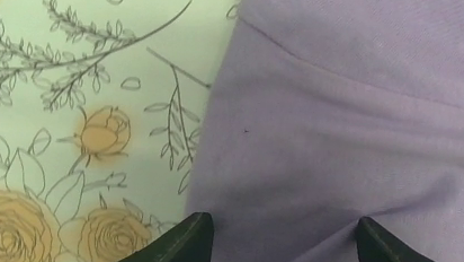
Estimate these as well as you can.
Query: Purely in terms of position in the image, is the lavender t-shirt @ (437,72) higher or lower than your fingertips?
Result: higher
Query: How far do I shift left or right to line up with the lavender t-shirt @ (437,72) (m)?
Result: 0.051 metres right
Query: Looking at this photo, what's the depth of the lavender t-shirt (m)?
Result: ~0.145 metres
